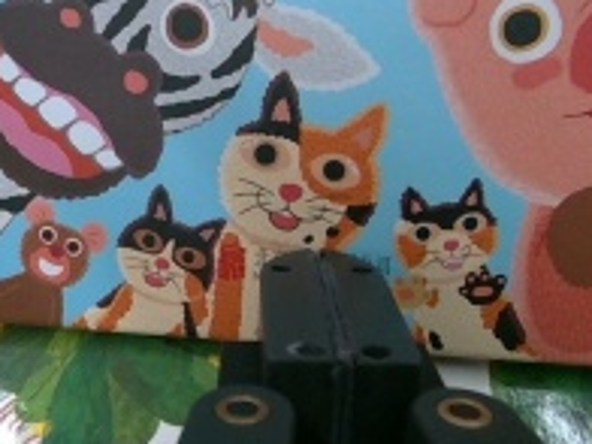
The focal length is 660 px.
Query: Which is closer to where the photo was taken from, the spot at pixel (176,134) or the spot at pixel (64,363)?
Result: spot at pixel (176,134)
Query: Give me the range from the camera to the spot at pixel (469,104). Answer in inches. Just the number.
Result: 4.0
Query: Measure the spot at pixel (457,318) to the spot at pixel (469,104), straight line. Answer in inches. Just the number.
Result: 1.3
Query: What's the distance from my viewpoint to the spot at pixel (167,312) in inches? Just the number.
Result: 4.1
